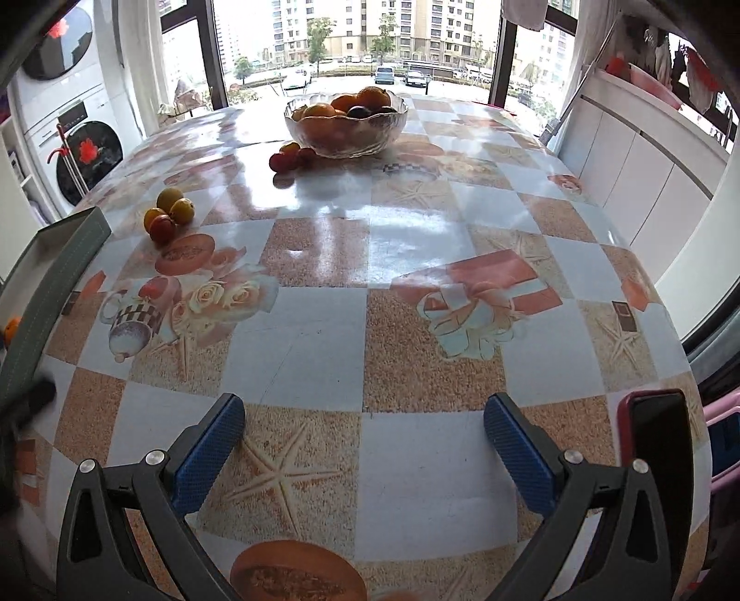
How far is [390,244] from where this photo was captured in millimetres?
169

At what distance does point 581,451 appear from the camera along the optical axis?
9.5 centimetres

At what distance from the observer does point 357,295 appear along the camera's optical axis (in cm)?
14.7

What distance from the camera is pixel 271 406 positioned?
0.373 ft

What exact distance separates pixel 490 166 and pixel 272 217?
0.221m

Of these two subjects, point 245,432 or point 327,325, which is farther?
point 327,325

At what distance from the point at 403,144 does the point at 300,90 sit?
10.285 feet

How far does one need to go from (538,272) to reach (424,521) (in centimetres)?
15.8

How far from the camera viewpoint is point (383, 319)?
138 mm

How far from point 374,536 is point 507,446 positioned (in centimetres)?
5.9

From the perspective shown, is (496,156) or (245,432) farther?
(496,156)

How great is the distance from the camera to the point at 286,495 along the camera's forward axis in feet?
0.302

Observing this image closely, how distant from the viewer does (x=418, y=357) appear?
12.7 centimetres

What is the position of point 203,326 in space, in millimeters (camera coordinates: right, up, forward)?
(-86, -6, 137)

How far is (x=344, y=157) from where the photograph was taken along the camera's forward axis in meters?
0.239

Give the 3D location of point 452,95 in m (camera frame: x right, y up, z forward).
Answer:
(0.916, 2.271, 2.164)

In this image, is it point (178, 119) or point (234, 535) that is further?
point (178, 119)

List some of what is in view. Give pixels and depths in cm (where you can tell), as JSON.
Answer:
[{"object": "glossy checkered cloth", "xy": [370, 258], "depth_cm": 16.3}, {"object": "red case", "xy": [661, 444]}]
